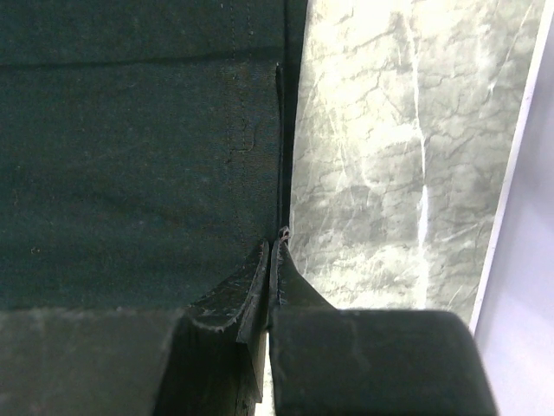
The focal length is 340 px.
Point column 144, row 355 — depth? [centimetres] About 3.1 cm.
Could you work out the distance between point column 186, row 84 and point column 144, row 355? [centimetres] I'd say 13.7 cm.
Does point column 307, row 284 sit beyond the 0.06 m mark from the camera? yes
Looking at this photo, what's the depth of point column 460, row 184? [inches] 6.7 in.
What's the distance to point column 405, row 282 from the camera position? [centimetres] Somewhere near 19.0 cm.
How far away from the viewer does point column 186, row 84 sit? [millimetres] Depth: 147 mm.
